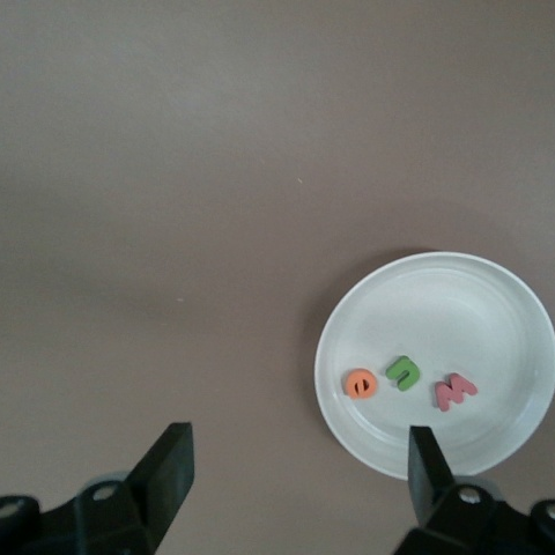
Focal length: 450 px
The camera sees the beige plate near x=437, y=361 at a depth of 383 mm.
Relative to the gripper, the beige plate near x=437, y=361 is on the right.
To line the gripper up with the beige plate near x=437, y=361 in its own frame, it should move 102 mm to the right and 36 mm down.
